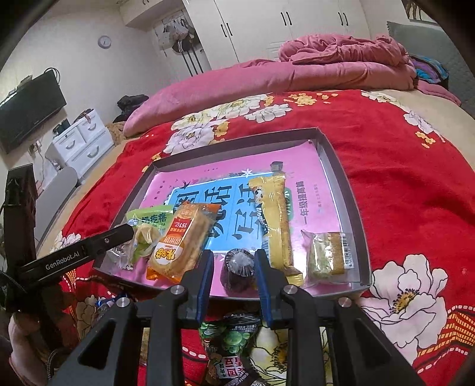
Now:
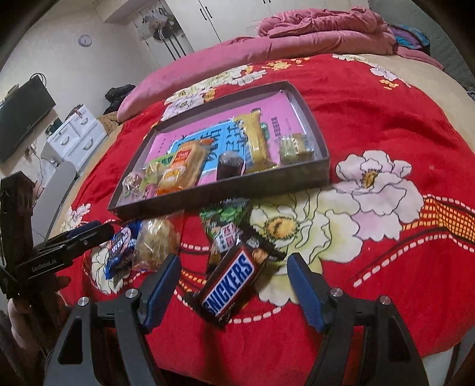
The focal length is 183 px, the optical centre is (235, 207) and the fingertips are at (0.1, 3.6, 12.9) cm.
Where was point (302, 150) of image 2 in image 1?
[339, 267]
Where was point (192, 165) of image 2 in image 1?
[191, 244]
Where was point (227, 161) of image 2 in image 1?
[236, 270]
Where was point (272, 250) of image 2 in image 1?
out of view
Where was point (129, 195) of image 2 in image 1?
[115, 262]
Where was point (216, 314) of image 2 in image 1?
out of view
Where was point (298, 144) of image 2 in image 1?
[335, 256]
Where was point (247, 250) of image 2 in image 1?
out of view
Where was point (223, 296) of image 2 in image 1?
out of view
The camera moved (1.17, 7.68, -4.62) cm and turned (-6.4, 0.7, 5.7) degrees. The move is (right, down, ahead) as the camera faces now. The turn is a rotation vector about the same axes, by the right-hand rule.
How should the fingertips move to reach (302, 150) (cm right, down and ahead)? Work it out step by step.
In image 1: (339, 267)
Lens distortion: too large to triangulate
Depth ≈ 16.0 cm
Right of the camera ≈ 6.4 cm
Down from the camera ≈ -5.4 cm
From the fingertips = (right, down, depth) − fingertips = (6.4, -5.4, 16.0) − (0.1, 3.6, 12.9) = (6.3, -9.0, 3.1) cm
Between the fingers? no
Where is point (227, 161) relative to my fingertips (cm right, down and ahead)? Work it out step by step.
In image 1: (236, 270)
Lens distortion: small
With the camera's turn undone = (236, 270) rotated by (6.4, -0.7, -5.7) degrees = (239, 248)
Parallax in y = 248 − 161 = 87 px
Pixels from centre = 248 − 207 = 41 px
Depth = (focal length × move down − pixels from centre × move ahead) ÷ parallax = (183 × 7.68 − 41 × (-4.62)) ÷ 87 = (1405.44 − (-189.42)) ÷ 87 = 1594.86 ÷ 87 = 18.3 cm
Right of the camera ≈ -0.9 cm
Down from the camera ≈ -4.8 cm
From the fingertips = (right, down, depth) − fingertips = (-0.9, -4.8, 18.3) − (0.1, 3.6, 12.9) = (-1.0, -8.4, 5.4) cm
Between the fingers? no
